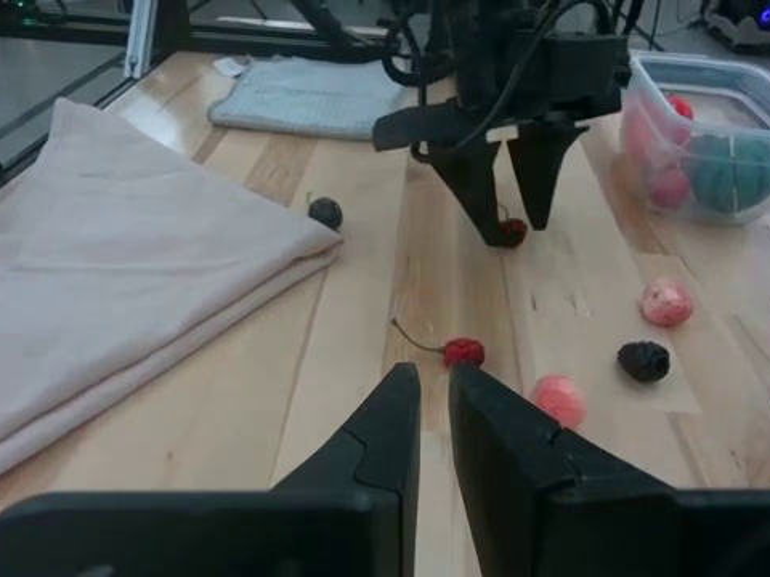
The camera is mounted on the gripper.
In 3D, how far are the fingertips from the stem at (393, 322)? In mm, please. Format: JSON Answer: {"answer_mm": 205}
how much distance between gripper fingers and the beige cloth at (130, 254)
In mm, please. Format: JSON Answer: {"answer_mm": 296}
